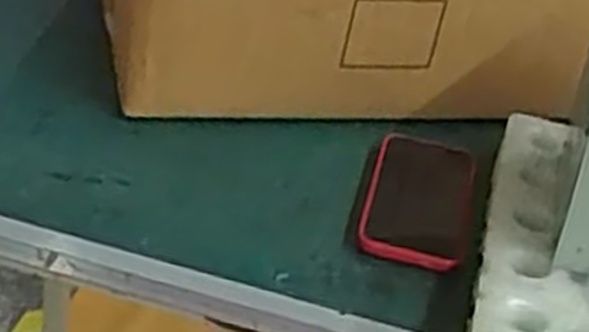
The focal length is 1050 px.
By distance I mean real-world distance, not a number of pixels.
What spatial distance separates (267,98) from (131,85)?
123mm

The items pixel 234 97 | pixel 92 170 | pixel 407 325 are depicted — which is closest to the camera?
pixel 407 325

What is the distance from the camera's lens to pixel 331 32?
35.12 inches

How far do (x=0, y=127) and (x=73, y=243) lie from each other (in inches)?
6.97

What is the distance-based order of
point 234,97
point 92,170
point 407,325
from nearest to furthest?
point 407,325
point 92,170
point 234,97

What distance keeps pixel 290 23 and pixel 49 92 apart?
233 mm

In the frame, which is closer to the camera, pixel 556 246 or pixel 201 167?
pixel 556 246

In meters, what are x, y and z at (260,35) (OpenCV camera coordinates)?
(-0.029, -0.112, 0.893)

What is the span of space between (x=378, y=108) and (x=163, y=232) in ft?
0.856

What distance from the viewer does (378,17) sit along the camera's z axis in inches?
35.14

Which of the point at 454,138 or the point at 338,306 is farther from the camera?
the point at 454,138

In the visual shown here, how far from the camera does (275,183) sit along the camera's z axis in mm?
852

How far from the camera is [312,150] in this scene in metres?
0.910

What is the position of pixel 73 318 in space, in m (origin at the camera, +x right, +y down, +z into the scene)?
(-0.375, 0.258, 1.793)

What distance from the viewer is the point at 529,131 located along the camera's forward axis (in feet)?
2.929

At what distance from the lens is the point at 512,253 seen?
76.8 centimetres

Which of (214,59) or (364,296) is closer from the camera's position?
(364,296)

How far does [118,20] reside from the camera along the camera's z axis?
2.965 ft

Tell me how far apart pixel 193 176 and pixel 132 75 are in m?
0.132

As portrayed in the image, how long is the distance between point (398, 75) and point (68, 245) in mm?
338

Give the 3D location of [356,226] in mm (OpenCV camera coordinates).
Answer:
(48, 46, 817)

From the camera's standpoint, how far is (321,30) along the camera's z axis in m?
0.888

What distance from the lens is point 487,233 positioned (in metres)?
0.795
